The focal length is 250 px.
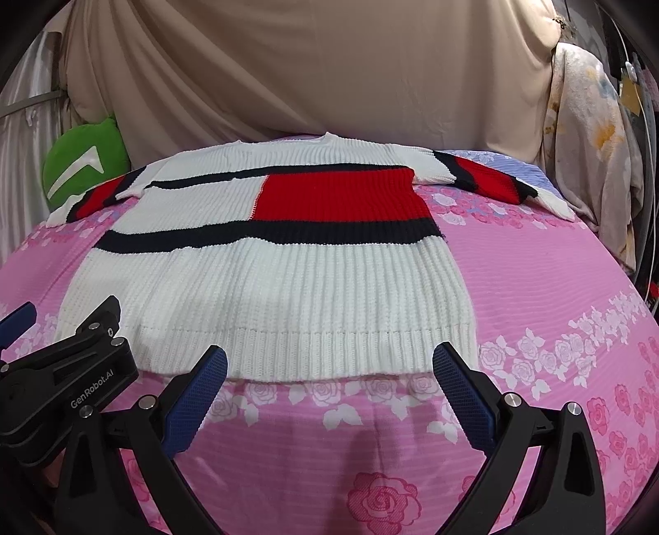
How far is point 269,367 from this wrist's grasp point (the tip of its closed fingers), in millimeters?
45

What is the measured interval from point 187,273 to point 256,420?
144 mm

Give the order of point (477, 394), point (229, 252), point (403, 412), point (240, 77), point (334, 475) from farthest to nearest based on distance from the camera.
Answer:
point (240, 77) > point (229, 252) > point (403, 412) > point (334, 475) > point (477, 394)

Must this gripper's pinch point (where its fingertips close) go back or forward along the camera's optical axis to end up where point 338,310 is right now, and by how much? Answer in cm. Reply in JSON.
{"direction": "forward", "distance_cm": 4.9}

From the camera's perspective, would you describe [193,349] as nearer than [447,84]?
Yes

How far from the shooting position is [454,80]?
0.41 m

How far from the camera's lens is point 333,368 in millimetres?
146

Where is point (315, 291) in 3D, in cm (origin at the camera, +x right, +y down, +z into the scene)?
(-1.2, 1.1, 19.0)

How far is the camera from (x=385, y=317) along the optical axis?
17.2cm

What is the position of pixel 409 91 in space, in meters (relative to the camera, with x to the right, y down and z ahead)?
(0.175, -0.421, 0.443)

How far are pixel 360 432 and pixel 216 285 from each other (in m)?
0.15

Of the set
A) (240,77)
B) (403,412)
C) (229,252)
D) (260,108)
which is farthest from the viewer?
(260,108)

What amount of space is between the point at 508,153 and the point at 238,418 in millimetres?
757

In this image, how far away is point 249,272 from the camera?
0.20 metres

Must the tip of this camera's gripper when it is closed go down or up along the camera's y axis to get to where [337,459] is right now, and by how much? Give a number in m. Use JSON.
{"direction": "down", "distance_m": 0.059}

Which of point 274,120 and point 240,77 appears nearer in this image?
point 240,77

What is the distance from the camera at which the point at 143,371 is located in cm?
12.8

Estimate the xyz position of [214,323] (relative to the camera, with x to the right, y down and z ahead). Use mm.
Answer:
(-83, 32, 164)

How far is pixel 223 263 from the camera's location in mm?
212

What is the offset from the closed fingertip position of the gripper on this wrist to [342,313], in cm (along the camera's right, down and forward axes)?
(0.6, -1.2, 4.7)

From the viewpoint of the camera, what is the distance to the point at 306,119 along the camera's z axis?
50.4 centimetres

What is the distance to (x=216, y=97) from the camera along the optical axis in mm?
458

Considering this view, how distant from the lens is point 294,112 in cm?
48.9

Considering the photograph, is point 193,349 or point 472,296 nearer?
point 193,349

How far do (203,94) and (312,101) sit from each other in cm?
28.7

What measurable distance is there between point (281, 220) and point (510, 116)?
650mm

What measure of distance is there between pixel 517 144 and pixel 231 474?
818 millimetres
